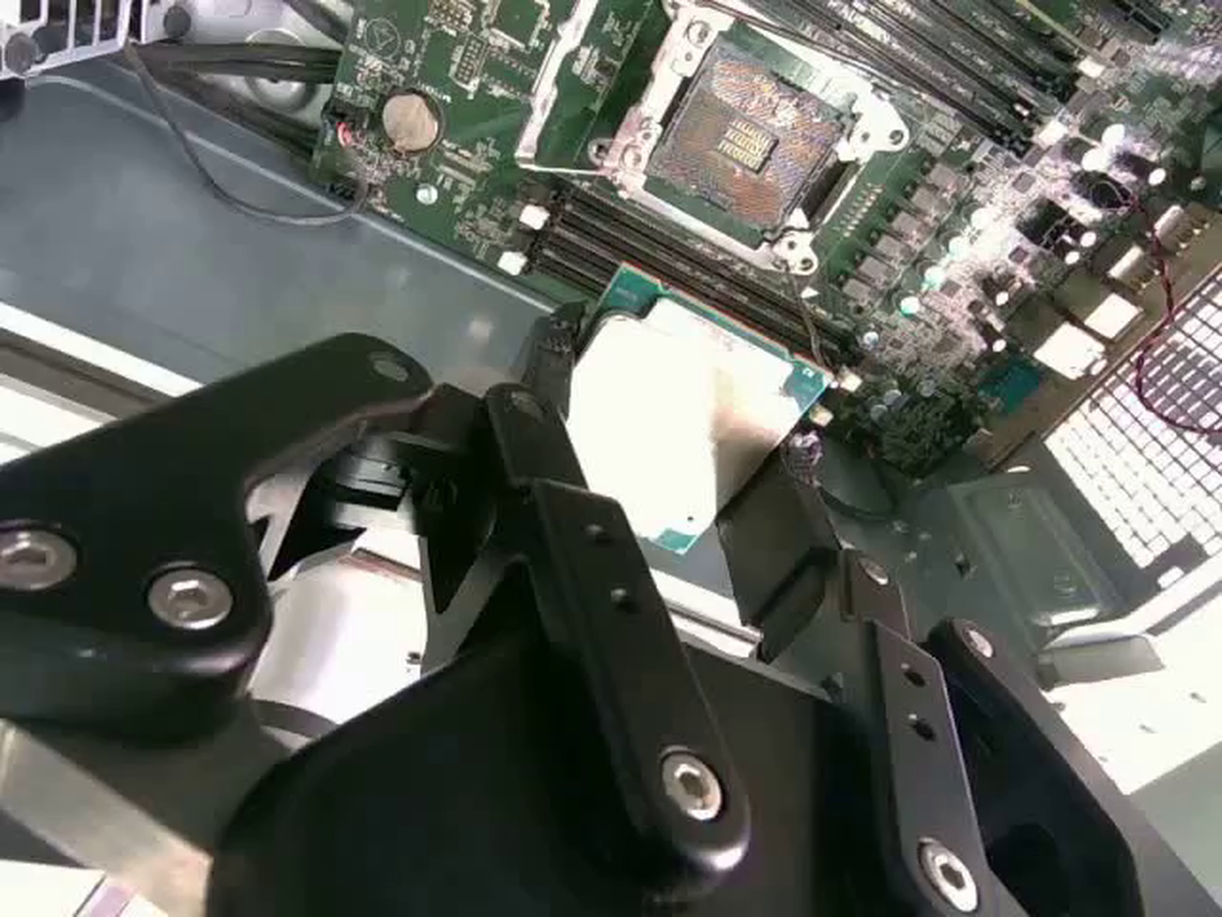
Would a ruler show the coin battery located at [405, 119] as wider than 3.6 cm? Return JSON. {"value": false}
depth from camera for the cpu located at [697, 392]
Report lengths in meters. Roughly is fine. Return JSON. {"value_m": 0.14}
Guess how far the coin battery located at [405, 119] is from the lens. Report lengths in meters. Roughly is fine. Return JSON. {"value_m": 0.27}
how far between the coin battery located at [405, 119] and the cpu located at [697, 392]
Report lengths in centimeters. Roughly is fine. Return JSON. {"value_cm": 19}
